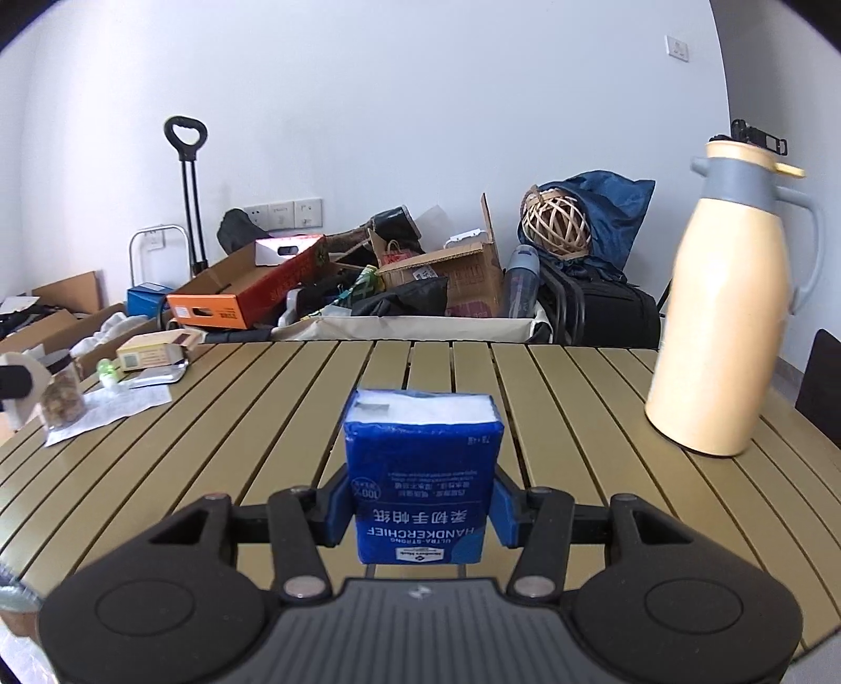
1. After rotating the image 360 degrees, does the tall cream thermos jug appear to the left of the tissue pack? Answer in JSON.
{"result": "no"}
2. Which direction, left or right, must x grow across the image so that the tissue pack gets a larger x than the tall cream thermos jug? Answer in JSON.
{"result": "left"}
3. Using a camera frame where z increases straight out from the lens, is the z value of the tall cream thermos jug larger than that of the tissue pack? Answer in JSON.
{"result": "yes"}
